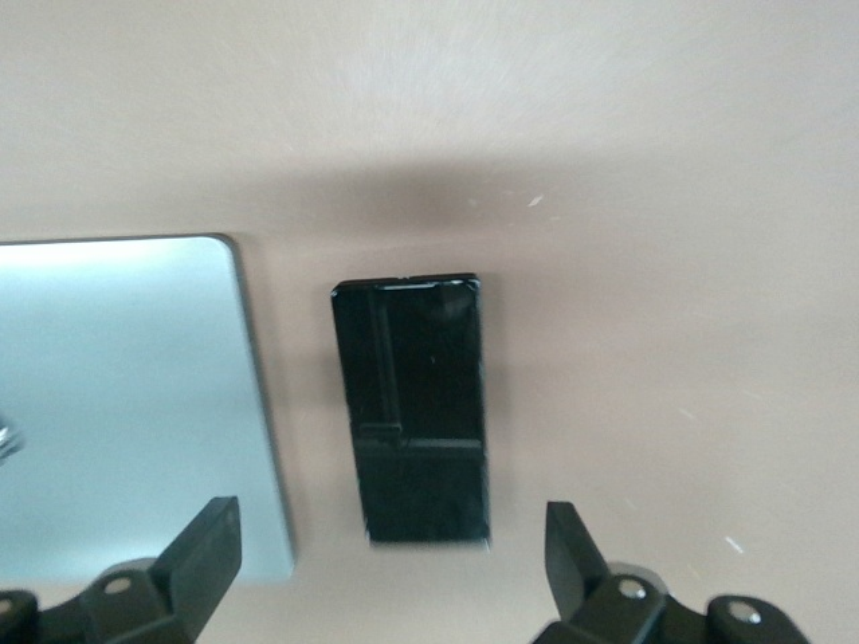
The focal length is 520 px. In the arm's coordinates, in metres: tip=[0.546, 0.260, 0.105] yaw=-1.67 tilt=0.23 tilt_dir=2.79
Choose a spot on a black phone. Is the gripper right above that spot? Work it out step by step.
Black phone: at (411, 409)
Going straight down, the gripper lands at: (419, 379)
Gap right in the picture ~ -0.005 m
Gap up in the picture ~ -0.018 m
Picture right, in the arm's axes = (cos(yaw), sin(yaw)) = (cos(-1.67), sin(-1.67)) = (-0.099, -0.995)
Picture up, in the arm's axes = (-sin(yaw), cos(yaw)) = (0.995, -0.099)
Move = gap right * picture right + gap up * picture up = -0.005 * (-0.099, -0.995) + (-0.018) * (0.995, -0.099) = (-0.017, 0.007) m
Target = tip + move = (0.546, 0.260) + (-0.017, 0.007) = (0.529, 0.267) m
Distance to move = sqrt((-0.017)**2 + 0.007**2) = 0.018 m
Lined up (within 0.02 m)? 0.018 < 0.02, so yes
